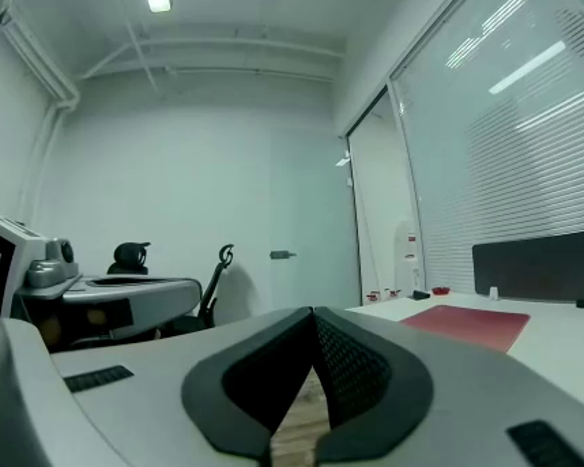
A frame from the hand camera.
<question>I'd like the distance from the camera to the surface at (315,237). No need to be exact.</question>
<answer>2.1m</answer>
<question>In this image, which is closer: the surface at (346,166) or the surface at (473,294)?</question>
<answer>the surface at (473,294)</answer>
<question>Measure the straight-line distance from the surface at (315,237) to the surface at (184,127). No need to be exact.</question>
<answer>2.0m</answer>
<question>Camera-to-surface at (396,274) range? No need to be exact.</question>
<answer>2.4m</answer>
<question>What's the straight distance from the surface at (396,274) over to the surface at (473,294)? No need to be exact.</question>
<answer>1.6m</answer>
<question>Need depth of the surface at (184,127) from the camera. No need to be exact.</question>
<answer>2.1m</answer>
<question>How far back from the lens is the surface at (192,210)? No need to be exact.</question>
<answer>2.1m</answer>
